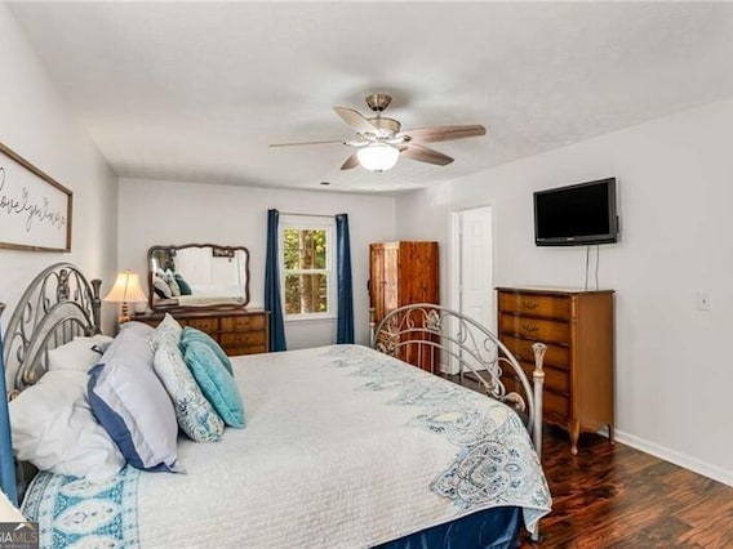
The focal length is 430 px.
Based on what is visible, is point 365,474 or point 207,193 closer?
point 365,474

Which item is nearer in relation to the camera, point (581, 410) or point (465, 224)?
point (581, 410)

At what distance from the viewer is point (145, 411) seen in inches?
59.7

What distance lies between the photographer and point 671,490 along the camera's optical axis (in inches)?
102

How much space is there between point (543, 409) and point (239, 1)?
3337mm

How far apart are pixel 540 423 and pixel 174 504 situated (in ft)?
5.67

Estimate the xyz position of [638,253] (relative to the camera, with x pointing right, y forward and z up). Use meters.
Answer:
(2.01, 3.20, 0.16)

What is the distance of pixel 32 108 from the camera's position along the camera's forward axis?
6.53 ft

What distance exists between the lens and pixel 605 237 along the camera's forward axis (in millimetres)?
3273

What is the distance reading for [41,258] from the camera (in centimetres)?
212

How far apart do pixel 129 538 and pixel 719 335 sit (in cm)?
330

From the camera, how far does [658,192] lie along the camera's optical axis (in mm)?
3061

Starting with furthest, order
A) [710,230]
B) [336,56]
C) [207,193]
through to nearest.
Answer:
[207,193], [710,230], [336,56]

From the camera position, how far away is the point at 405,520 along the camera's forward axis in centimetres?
169

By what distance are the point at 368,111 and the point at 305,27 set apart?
3.19ft

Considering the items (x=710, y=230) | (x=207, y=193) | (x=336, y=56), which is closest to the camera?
(x=336, y=56)

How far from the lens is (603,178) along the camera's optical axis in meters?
3.42

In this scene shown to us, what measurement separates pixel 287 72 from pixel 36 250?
1441 millimetres

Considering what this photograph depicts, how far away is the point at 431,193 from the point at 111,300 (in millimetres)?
3693

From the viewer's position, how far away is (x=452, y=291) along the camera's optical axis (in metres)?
5.22

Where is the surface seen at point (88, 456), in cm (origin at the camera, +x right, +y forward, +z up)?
(-90, 142, -59)

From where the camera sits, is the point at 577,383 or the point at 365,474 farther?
the point at 577,383

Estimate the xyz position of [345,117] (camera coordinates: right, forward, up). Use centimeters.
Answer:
(-11, 219, 79)
